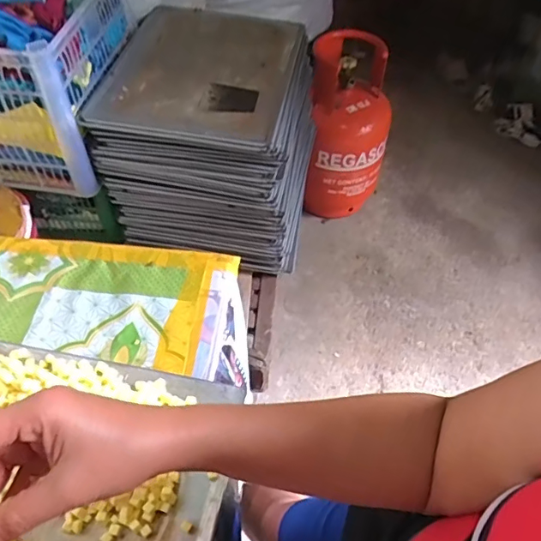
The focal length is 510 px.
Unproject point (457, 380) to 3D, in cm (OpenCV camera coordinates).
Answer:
(52.8, 31.0, 142.3)

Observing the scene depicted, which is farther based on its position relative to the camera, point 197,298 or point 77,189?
point 77,189

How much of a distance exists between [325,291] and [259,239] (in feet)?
2.177

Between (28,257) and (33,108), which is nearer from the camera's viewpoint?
(28,257)

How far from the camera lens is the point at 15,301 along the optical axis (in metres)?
0.609

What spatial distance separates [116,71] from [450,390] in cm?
113.9

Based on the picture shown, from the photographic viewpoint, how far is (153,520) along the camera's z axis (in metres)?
0.455

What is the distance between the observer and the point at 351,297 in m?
1.598

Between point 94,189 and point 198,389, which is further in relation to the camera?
point 94,189

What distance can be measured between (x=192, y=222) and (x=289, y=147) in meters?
0.230

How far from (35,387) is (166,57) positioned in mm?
734

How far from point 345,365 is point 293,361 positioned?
14.9 cm

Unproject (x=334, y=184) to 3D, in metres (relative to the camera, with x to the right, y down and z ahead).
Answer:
(0.208, -0.276, 1.654)

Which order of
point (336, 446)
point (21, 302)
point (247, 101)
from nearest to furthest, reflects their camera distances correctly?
point (336, 446)
point (21, 302)
point (247, 101)

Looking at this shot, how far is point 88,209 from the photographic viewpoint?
1.007 meters

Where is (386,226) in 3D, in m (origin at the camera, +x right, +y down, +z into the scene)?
(0.411, -0.154, 1.813)

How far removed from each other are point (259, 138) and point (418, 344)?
89.5 centimetres

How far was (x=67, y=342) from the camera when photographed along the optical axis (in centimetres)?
57.5

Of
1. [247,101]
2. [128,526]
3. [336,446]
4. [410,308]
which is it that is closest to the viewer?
[336,446]

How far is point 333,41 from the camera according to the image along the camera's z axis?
1.405 m

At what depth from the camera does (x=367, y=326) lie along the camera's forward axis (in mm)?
1523

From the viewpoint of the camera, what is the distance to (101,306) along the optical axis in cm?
60.9

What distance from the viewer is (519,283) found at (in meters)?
1.657
